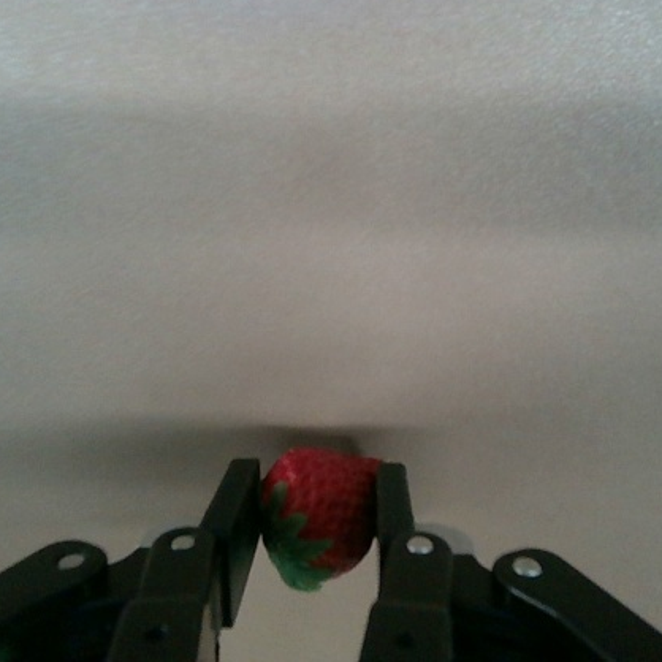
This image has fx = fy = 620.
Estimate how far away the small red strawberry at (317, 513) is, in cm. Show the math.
Real size ≈ 3.3 cm
Opposite edges: (312, 590), (322, 448)
Size in the image = √((322 − 312)² + (590 − 448)²) = 142 px
Depth = focal length × real size ÷ size in the image = 620 × 3.3 ÷ 142 = 14.4 cm
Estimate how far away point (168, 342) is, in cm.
16.1
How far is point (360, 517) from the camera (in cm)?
14.3
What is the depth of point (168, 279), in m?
0.15
